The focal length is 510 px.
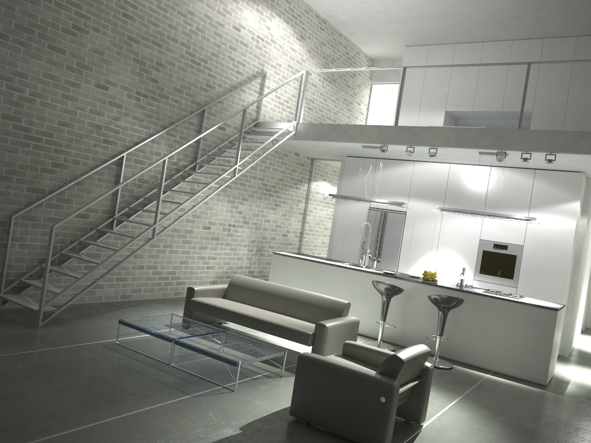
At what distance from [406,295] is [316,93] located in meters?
5.58

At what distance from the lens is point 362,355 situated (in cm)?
466

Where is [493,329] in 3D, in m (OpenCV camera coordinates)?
(2.61, 1.42, 6.74)

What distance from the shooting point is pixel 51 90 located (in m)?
6.29

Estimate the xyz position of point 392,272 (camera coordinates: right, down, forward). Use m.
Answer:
(1.49, 0.78, 7.84)

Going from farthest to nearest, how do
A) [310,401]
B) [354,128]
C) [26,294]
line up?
[354,128] → [26,294] → [310,401]

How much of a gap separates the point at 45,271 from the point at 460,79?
931cm

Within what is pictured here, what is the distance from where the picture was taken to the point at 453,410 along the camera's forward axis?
4937mm

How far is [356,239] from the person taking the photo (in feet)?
32.8

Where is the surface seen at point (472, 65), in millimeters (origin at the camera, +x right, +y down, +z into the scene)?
(2627, -2311, 7575)

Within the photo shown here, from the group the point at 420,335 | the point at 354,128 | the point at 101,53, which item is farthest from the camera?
the point at 354,128

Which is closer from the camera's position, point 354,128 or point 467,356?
point 467,356

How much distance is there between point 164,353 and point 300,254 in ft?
13.4

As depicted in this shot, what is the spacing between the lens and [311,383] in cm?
401

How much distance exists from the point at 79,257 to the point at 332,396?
157 inches

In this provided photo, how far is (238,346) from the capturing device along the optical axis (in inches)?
199

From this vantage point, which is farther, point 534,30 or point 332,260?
point 534,30

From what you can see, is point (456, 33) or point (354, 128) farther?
point (456, 33)

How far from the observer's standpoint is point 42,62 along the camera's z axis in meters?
6.15

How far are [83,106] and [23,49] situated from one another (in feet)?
3.17

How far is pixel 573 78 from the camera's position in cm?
1007

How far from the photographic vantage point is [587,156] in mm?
6773

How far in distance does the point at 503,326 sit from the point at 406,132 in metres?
3.22
